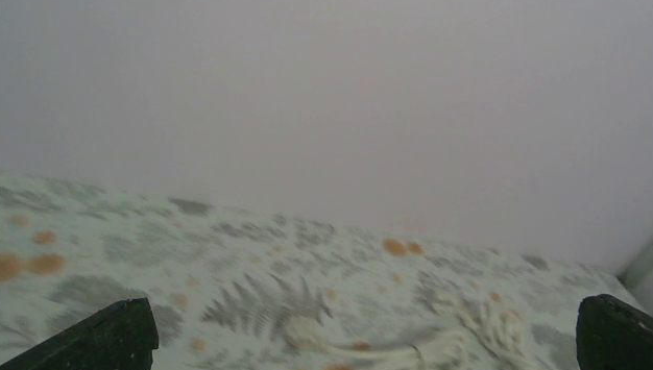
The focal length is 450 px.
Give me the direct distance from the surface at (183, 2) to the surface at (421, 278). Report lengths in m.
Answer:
Approximately 0.485 meters
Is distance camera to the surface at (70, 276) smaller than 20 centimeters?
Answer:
No
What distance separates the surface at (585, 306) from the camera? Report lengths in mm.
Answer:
Approximately 89 millimeters
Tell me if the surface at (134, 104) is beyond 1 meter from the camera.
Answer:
No
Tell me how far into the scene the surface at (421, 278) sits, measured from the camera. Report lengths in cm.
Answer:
Approximately 67.1 centimeters
